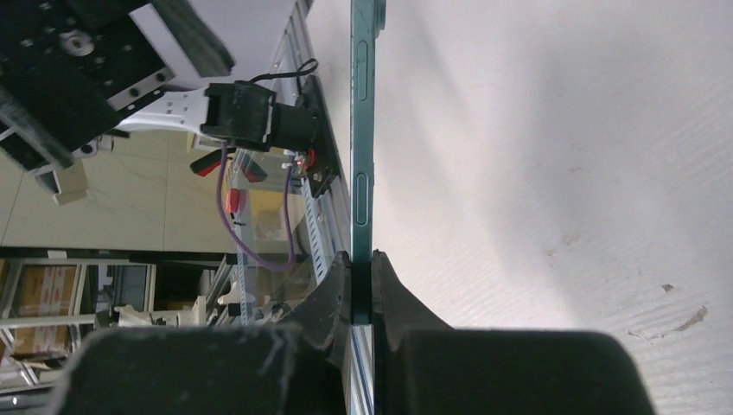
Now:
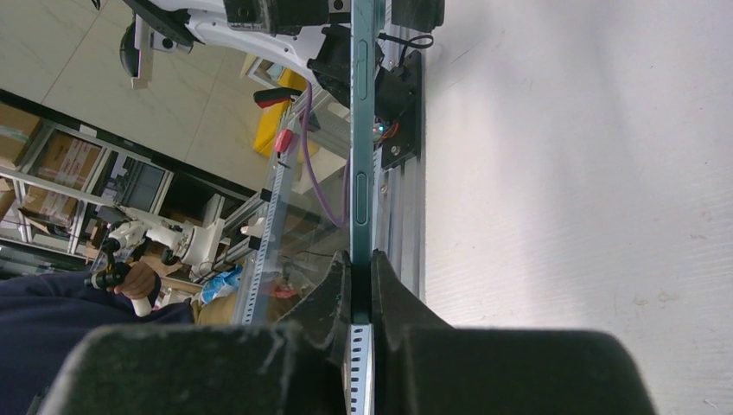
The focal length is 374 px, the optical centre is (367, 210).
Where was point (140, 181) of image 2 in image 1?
[125, 285]
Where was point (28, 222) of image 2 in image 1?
[27, 365]
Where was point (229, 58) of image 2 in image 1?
[174, 137]
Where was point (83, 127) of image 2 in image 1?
[51, 253]
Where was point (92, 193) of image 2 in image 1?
[81, 313]
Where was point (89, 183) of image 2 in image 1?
[74, 305]
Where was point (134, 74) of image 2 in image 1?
[56, 191]
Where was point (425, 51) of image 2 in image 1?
[317, 73]
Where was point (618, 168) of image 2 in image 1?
[494, 126]
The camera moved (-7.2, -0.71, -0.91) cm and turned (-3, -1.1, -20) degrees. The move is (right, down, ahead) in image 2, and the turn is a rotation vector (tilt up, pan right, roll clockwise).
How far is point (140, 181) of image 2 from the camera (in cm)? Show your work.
Match in image 1: (125, 285)
Lens distortion: small
Without the rotation = (125, 285) rotated by (3, 1.1, 20) degrees = (128, 180)
Parallax in x = 128 - 140 = -12 px
Pixels from centre = 128 - 367 = -239 px
Depth = (focal length × move right - pixels from centre × move ahead) / parallax = (374 × (-7.2) - (-239) × (-0.91)) / (-12) = (-2692.8 - 217.49) / (-12) = -2910.29 / (-12) = 242.5 cm
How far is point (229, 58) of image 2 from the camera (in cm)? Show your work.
Match in image 1: (174, 137)
Lens distortion: small
Without the rotation = (174, 137) rotated by (3, 1.1, 20) degrees = (220, 56)
Parallax in x = 220 - 229 = -9 px, too small to triangulate
Depth by eye ≈ 288.7 cm
